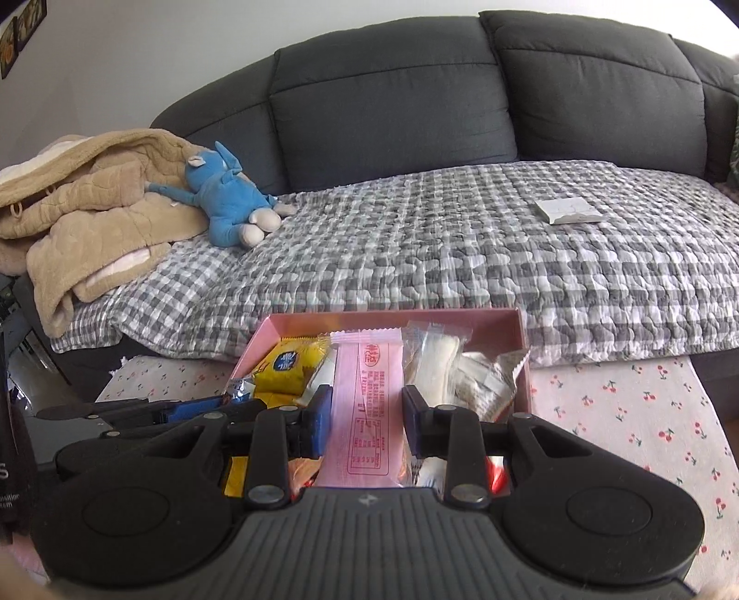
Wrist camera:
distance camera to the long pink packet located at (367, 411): 13.1 centimeters
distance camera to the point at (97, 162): 63.2 centimeters
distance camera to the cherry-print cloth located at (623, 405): 23.3 centimeters
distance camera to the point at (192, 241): 69.7 centimeters
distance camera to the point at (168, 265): 56.2 centimeters
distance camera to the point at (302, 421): 10.1 centimeters
